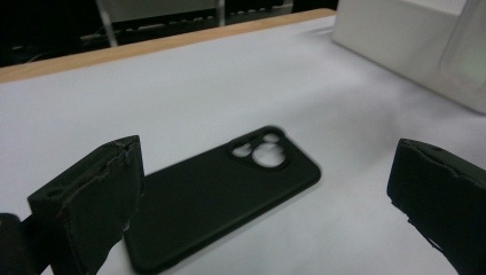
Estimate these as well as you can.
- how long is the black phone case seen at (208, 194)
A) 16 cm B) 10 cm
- A
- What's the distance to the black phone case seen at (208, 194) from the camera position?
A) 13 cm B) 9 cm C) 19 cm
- C
